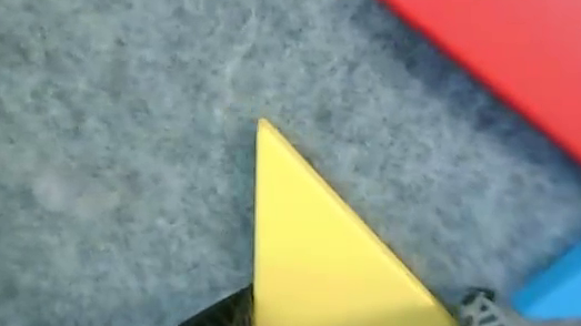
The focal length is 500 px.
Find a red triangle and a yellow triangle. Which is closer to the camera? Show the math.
Red triangle: pixel (536, 24), depth ≈ 8.9 cm
Yellow triangle: pixel (348, 324), depth ≈ 11.6 cm
Depths: 8.9 < 11.6
Answer: red triangle
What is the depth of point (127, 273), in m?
0.123
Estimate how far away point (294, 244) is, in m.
0.111
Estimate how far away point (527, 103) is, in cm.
9.5
